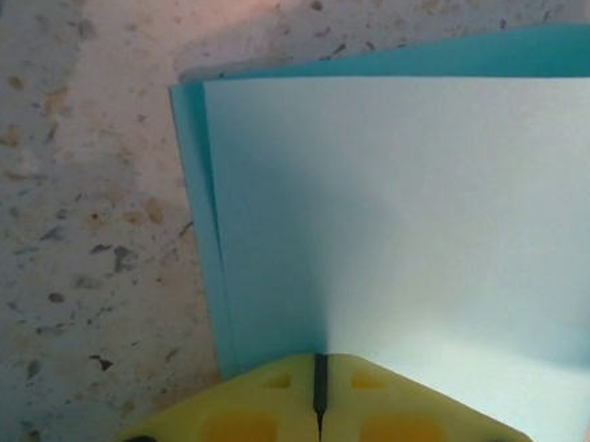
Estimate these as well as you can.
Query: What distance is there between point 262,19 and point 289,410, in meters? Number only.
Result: 0.053
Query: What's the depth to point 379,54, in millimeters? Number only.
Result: 81
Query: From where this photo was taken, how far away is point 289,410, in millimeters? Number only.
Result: 71
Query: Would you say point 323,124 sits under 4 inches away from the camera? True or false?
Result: True
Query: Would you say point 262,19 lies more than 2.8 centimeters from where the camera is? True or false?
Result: True
